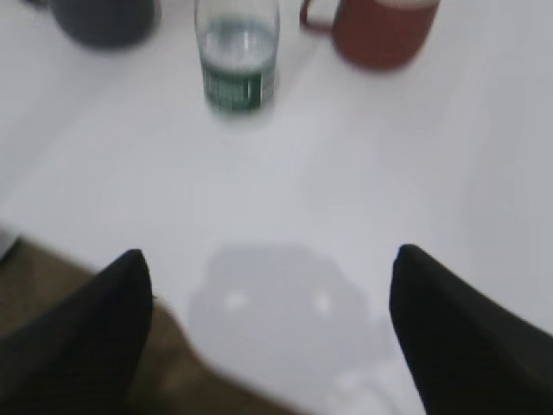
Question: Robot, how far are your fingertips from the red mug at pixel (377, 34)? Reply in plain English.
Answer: Close to 0.278 m.

